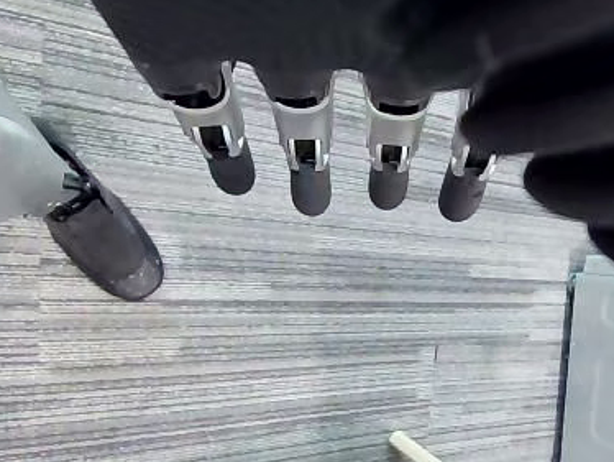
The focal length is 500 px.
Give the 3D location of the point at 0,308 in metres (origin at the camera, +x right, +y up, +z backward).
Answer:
(-0.274, -0.072, -0.515)

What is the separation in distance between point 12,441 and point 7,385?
5.5 cm

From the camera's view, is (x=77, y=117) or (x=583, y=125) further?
(x=77, y=117)

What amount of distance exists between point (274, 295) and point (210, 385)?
11.9 centimetres

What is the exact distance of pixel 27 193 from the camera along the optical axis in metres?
0.35

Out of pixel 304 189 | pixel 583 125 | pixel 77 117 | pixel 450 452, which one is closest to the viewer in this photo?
pixel 583 125

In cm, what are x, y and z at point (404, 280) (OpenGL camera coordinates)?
(13.0, -6.7, -65.1)

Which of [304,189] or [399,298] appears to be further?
[399,298]

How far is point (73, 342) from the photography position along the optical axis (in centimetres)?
53.4

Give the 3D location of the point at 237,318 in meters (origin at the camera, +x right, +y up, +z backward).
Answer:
(-0.076, -0.099, -0.580)

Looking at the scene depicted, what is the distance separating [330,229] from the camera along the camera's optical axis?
60.9 cm

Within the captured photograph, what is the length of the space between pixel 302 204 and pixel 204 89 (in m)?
0.08

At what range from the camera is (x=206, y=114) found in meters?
0.13

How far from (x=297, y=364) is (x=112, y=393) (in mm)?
193

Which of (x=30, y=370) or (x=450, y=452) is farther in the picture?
(x=450, y=452)

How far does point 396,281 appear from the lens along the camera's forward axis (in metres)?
0.65

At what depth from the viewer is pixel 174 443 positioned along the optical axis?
0.57m

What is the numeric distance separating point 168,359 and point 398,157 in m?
0.47

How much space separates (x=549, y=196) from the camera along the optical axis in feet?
0.21

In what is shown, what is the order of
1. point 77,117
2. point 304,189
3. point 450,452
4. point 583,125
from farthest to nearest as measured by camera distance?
1. point 450,452
2. point 77,117
3. point 304,189
4. point 583,125

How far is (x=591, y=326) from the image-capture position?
73.0 cm

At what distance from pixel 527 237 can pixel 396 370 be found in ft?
0.95

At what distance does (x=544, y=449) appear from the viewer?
77.5 centimetres
